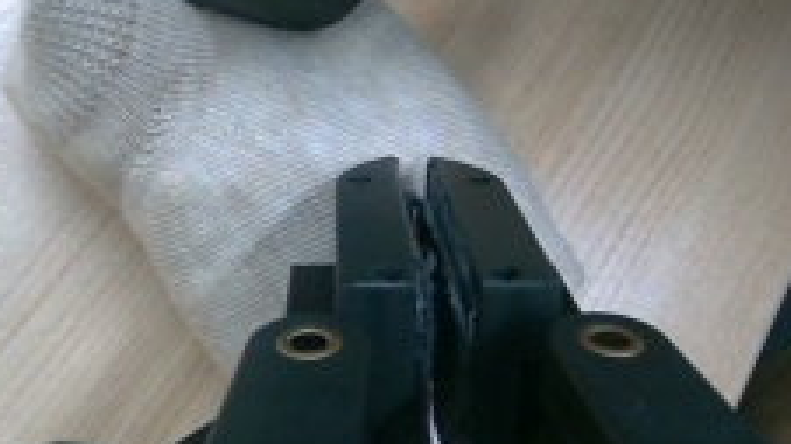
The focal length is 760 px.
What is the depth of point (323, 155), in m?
0.097
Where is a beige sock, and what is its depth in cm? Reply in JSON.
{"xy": [211, 113], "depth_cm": 9.4}
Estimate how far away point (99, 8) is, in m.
0.088
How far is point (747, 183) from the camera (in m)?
0.151
